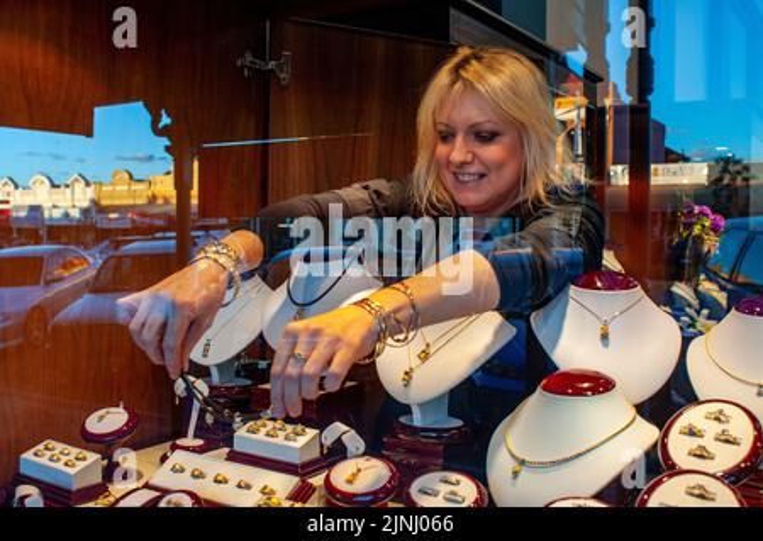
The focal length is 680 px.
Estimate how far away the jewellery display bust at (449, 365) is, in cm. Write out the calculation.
Edge pixels: (380, 381), (515, 329)
True size ≈ 20.0 cm
Size in the image = √((515 - 380)² + (381 - 329)²) = 145 px
Distance from the camera = focal length × true size / size in the image = 680 × 20.0 / 145 = 93.8 cm
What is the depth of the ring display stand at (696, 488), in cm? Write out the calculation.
Edge pixels: (635, 500), (743, 500)
True size ≈ 11.2 cm
Size in the image = 743 - 635 = 108 px
Distance from the camera = focal length × true size / size in the image = 680 × 11.2 / 108 = 70.5 cm
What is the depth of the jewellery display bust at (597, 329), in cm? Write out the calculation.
Edge pixels: (563, 290), (662, 388)
True size ≈ 18.3 cm
Size in the image = √((662 - 563)² + (388 - 290)²) = 139 px
Distance from the camera = focal length × true size / size in the image = 680 × 18.3 / 139 = 89.5 cm
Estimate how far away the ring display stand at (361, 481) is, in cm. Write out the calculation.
Edge pixels: (323, 481), (399, 481)
True size ≈ 9.5 cm
Size in the image = 399 - 323 = 76 px
Distance from the camera = focal length × true size / size in the image = 680 × 9.5 / 76 = 85.0 cm
